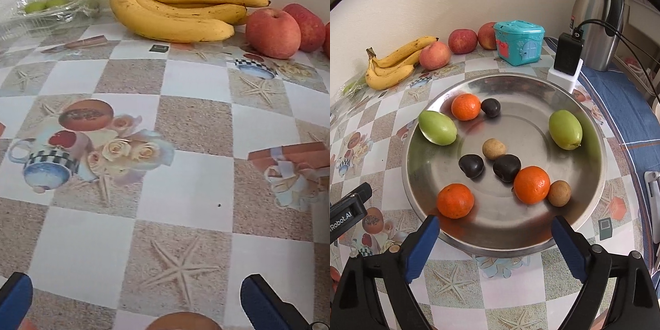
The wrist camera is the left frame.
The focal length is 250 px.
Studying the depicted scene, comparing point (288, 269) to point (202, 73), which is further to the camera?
point (202, 73)

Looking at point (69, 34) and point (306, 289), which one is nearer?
point (306, 289)

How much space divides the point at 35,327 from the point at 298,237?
19.3 centimetres

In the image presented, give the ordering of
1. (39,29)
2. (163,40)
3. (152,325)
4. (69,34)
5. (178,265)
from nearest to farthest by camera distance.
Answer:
(152,325)
(178,265)
(163,40)
(69,34)
(39,29)

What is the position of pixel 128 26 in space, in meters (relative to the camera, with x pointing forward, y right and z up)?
(0.296, -0.043, 0.187)

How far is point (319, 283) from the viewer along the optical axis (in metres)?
0.140

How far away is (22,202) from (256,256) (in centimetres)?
17.8

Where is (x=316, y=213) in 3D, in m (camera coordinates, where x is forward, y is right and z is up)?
(0.171, 0.121, -0.033)

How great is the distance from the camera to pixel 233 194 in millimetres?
179

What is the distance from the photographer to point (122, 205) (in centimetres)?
17.3

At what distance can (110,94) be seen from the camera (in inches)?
9.35

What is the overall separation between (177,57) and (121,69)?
6.6 cm

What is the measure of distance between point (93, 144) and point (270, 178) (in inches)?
5.76

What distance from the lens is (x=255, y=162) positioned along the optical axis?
0.195 metres

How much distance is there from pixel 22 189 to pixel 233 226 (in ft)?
0.546

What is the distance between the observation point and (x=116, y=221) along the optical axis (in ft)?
0.546

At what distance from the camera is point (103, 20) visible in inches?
14.21

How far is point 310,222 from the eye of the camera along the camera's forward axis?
166 mm

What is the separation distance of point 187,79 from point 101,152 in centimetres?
12.0

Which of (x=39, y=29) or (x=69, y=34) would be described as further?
(x=39, y=29)

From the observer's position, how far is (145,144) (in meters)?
0.203

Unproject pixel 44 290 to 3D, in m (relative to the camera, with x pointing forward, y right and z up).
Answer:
(0.136, -0.078, -0.081)

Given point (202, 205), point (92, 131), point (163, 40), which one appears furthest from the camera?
point (163, 40)
